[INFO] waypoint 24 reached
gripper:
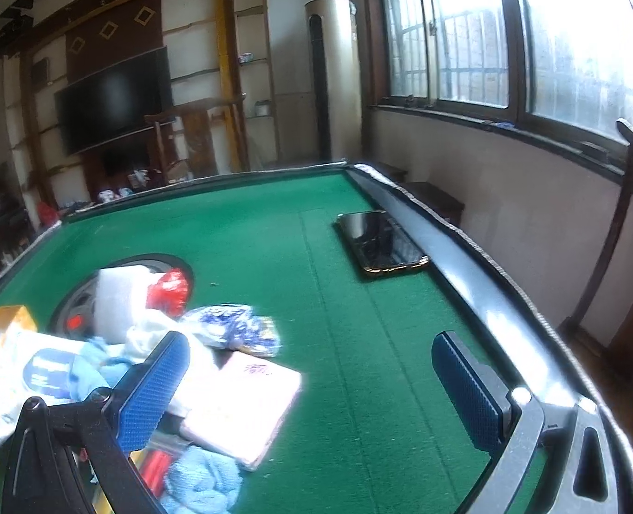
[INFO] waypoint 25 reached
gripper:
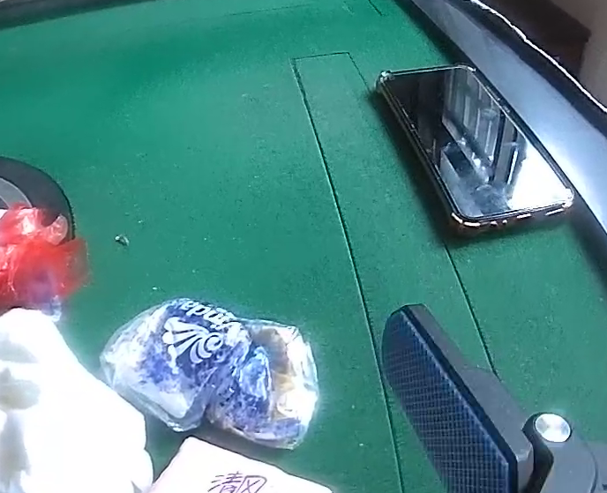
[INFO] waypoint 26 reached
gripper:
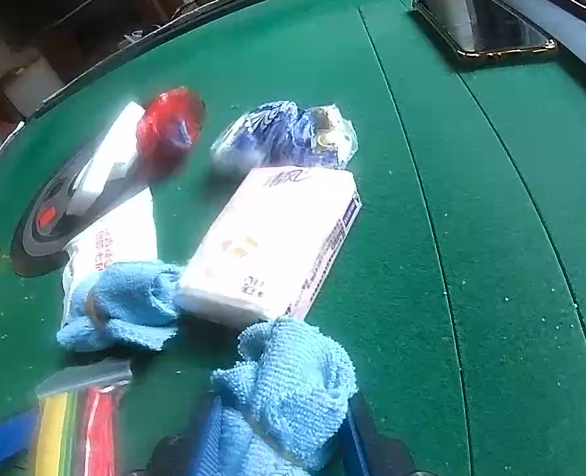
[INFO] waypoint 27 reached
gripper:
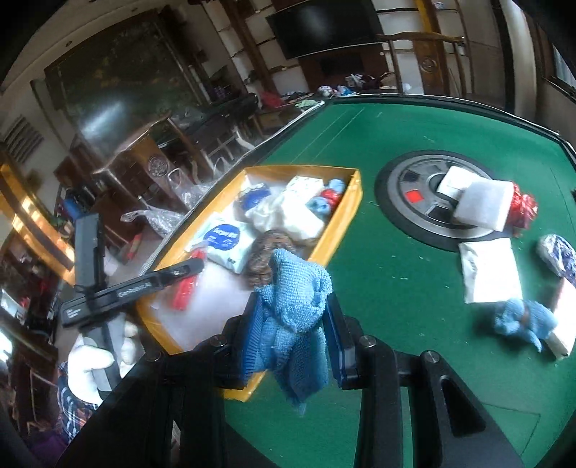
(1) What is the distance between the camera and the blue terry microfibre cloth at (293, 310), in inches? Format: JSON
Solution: {"result_in": 4.2}
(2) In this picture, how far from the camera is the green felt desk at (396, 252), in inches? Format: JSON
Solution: {"result_in": 9.1}
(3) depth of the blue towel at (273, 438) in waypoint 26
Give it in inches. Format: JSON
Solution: {"result_in": 3.9}
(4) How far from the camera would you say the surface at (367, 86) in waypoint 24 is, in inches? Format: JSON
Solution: {"result_in": 72.9}
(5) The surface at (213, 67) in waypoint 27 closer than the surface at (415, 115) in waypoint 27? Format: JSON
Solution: {"result": false}
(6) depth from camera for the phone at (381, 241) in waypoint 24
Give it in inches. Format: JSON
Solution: {"result_in": 16.0}
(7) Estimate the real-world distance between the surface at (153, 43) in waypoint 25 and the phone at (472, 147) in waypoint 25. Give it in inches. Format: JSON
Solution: {"result_in": 12.3}
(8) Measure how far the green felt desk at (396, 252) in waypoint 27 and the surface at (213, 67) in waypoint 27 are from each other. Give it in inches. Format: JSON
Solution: {"result_in": 149.2}
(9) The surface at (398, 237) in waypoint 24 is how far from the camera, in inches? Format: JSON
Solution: {"result_in": 16.3}
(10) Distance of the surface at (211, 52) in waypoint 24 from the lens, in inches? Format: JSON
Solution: {"result_in": 70.1}
